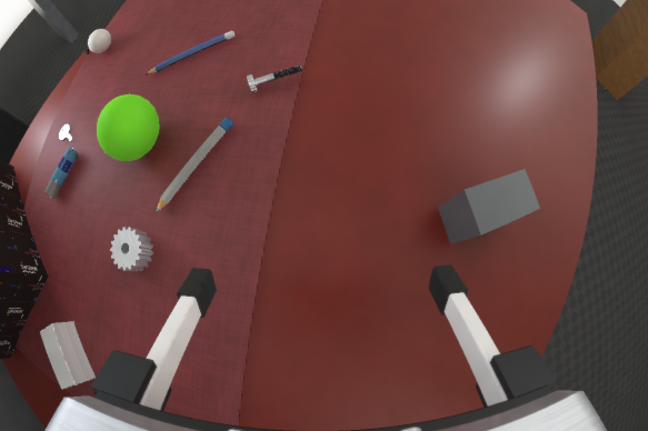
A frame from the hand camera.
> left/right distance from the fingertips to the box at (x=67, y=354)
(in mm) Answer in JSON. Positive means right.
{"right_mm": -259}
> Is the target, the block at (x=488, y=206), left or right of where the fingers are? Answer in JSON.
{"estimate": "right"}
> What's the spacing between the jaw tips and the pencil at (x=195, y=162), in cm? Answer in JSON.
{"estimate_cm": 18.4}
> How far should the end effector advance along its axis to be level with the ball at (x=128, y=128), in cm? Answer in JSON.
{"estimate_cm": 11.6}
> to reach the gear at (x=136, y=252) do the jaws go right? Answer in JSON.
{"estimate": false}
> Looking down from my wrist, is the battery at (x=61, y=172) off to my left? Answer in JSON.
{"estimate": true}
